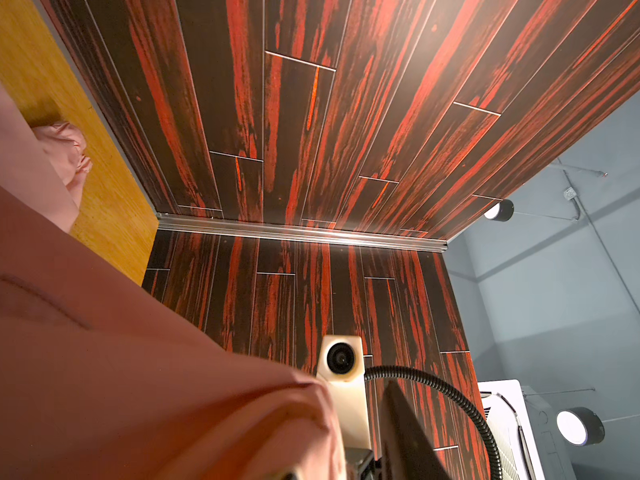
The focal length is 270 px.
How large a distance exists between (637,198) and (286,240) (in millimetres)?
2724

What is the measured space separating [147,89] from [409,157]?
51.0cm

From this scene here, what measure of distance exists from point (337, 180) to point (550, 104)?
45.4 cm

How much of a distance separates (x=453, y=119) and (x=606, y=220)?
258.1cm

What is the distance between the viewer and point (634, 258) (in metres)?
1.792

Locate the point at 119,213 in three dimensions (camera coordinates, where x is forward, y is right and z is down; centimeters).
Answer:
(57.6, -38.9, -4.8)

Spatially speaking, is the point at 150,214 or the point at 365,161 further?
the point at 150,214

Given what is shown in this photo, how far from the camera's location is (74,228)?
45.3 centimetres

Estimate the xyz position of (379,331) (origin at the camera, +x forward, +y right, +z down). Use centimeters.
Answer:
(79.9, 18.7, 26.0)

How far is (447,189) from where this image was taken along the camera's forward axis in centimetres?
70.4

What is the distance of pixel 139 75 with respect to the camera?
0.470 meters

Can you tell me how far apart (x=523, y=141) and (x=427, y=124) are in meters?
0.234

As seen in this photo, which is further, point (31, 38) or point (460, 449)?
point (460, 449)

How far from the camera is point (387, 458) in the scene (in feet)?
0.218

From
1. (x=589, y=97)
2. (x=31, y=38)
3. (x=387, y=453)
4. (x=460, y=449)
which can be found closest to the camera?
(x=387, y=453)

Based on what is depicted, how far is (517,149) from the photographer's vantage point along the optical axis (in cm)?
57.3

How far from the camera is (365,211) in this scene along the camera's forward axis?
31.34 inches

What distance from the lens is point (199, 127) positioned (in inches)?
21.76

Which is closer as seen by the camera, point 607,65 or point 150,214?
point 607,65

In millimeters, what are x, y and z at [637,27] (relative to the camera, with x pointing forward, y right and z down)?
(365, 485, -306)

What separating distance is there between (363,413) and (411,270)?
0.782 meters

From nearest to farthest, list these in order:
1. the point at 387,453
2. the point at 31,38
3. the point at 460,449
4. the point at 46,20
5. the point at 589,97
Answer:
1. the point at 387,453
2. the point at 31,38
3. the point at 46,20
4. the point at 589,97
5. the point at 460,449

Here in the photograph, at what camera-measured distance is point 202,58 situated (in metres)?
0.439
